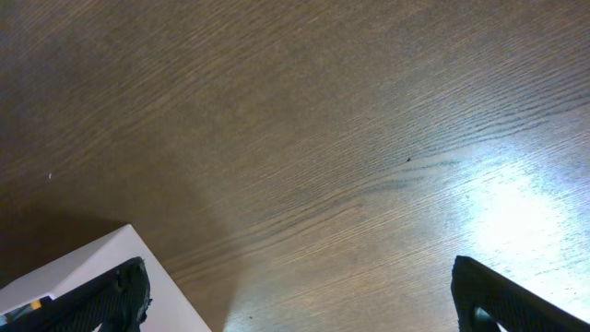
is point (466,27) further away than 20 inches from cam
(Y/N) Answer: N
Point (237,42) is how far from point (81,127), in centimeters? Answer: 18 centimeters
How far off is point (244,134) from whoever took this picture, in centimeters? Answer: 28 centimeters
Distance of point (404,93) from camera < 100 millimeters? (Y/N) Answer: N
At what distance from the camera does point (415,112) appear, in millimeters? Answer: 259 millimeters
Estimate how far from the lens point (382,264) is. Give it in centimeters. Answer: 31 centimeters
